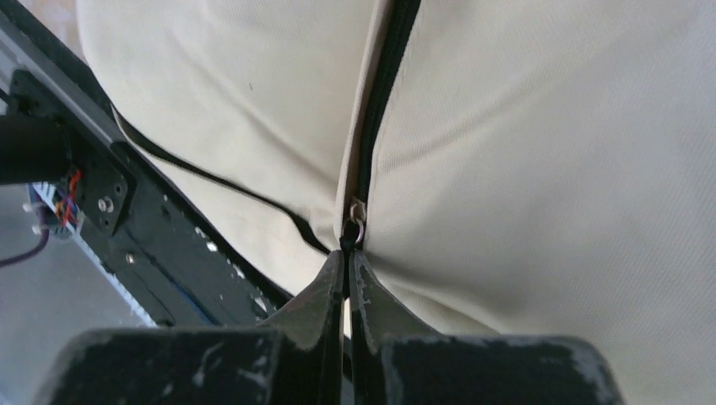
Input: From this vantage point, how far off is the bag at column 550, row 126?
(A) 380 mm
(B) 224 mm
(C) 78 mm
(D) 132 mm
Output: D
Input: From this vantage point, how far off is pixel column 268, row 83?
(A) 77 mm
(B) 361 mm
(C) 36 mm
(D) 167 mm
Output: D
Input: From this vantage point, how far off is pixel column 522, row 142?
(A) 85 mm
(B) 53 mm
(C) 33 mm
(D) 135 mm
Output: D
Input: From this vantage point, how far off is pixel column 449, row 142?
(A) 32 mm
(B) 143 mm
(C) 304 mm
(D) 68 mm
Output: B
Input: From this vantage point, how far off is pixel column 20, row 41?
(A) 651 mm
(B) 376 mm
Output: B
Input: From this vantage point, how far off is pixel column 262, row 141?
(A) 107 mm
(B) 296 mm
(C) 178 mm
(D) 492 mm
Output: C
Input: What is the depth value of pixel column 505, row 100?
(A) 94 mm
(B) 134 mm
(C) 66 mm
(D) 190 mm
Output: B
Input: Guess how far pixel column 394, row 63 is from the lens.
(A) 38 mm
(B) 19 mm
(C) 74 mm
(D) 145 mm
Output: D
